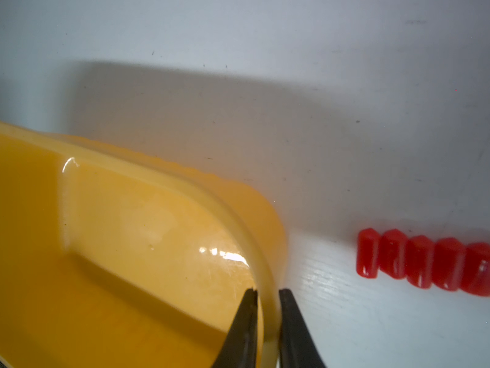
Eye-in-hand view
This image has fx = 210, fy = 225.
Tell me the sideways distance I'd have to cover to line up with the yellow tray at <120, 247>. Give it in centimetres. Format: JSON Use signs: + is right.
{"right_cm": -12.9}
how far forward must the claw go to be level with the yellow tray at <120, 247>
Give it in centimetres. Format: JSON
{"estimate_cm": 7.8}
